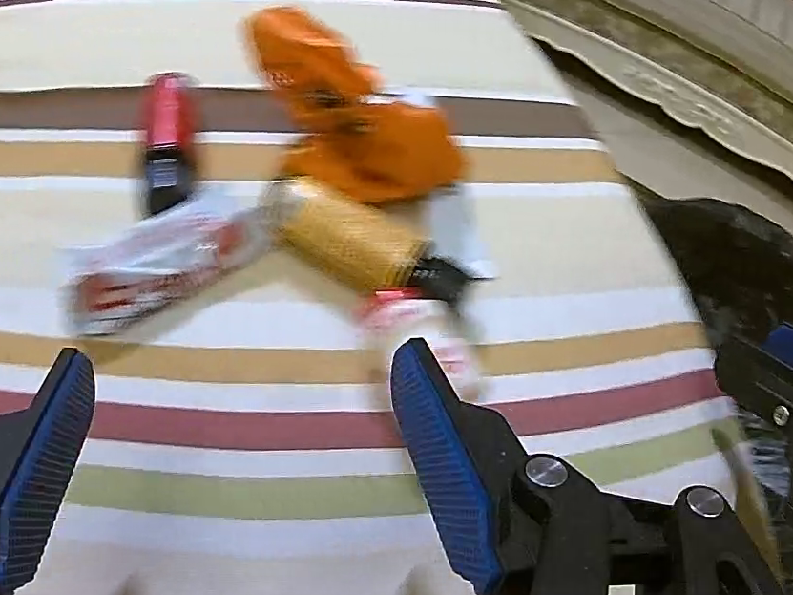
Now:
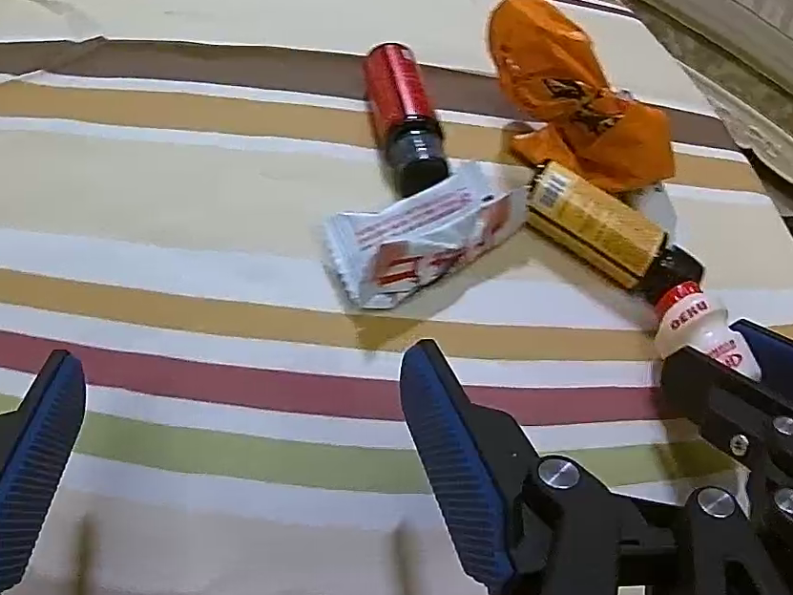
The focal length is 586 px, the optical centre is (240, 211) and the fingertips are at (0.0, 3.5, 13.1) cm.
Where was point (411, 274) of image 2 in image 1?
[126, 301]
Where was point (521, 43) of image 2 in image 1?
[279, 57]
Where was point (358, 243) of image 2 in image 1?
[72, 273]
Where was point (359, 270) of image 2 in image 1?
[71, 299]
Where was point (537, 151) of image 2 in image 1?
[307, 165]
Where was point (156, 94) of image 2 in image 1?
out of view
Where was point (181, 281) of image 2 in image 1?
out of view
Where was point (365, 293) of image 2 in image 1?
[81, 320]
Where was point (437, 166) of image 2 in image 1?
[176, 193]
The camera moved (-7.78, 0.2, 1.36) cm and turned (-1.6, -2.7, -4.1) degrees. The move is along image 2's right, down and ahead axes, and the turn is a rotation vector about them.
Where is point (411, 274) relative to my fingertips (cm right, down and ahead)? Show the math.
In image 1: (126, 301)
Lens distortion: small
Without the rotation = (126, 301) rotated by (1.6, 2.7, 4.1) degrees = (149, 276)
Parallax in x = 149 − 411 = -262 px
Pixels from centre = 149 − 240 = -91 px
Depth = (focal length × move right − pixels from centre × move ahead) ÷ parallax = (586 × (-7.78) − (-91) × 1.36) ÷ (-262) = (-4559.08 − (-123.76)) ÷ (-262) = -4435.32 ÷ (-262) = 16.9 cm
Right of the camera ≈ 5.1 cm
Down from the camera ≈ 1.9 cm
From the fingertips = (right, down, depth) − fingertips = (5.1, 1.9, 16.9) − (0.0, 3.5, 13.1) = (5.1, -1.6, 3.8) cm
Between the fingers? no
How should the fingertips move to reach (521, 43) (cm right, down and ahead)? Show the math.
In image 1: (279, 57)
Lens distortion: too large to triangulate
Estimated depth ≈ 19.8 cm
Right of the camera ≈ 10.7 cm
Down from the camera ≈ -6.4 cm
From the fingertips = (right, down, depth) − fingertips = (10.7, -6.4, 19.8) − (0.0, 3.5, 13.1) = (10.7, -9.9, 6.7) cm
Between the fingers? no
